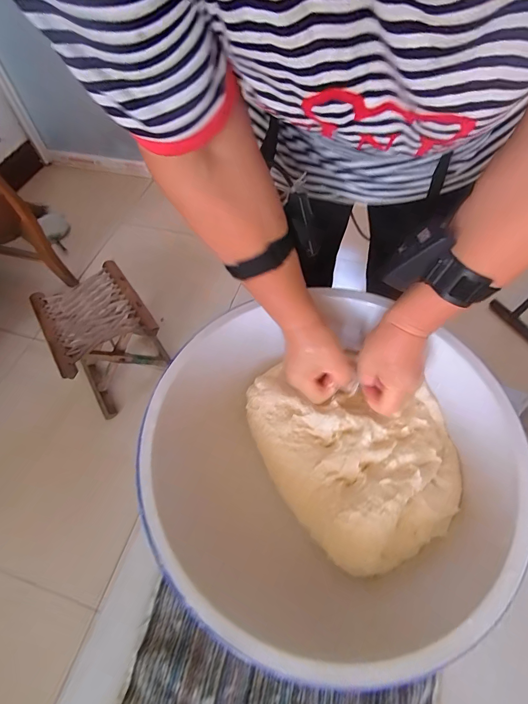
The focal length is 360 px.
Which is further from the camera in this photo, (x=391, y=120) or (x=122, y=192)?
(x=122, y=192)

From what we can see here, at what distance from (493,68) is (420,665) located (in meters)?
0.41

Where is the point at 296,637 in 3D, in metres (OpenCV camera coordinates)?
(0.032, 0.276, 0.349)

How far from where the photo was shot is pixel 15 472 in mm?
1242

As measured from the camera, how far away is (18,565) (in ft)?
4.19

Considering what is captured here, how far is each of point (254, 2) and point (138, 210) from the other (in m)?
1.48

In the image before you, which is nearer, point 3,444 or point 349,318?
point 349,318

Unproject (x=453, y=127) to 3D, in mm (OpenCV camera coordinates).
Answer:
(129, -153, 245)

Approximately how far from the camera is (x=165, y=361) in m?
1.10

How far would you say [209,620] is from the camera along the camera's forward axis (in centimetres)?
30.1

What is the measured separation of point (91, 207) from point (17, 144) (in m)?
0.45

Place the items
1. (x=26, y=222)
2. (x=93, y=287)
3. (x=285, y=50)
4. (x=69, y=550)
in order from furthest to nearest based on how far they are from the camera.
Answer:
(x=69, y=550) > (x=26, y=222) > (x=93, y=287) > (x=285, y=50)

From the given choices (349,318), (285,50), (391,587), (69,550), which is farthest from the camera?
(69,550)

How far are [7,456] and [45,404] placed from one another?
0.20m

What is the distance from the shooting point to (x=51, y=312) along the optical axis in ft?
3.03

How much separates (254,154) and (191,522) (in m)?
0.37

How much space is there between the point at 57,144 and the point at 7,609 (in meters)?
1.86

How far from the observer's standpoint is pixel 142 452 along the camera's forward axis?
381 mm

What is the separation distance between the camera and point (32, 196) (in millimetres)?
1545

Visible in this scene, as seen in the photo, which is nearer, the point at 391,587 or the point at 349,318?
the point at 391,587

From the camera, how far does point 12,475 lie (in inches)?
48.63

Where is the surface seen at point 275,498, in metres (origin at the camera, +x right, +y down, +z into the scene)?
(0.014, 0.181, 0.444)

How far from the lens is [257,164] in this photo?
33.4 centimetres
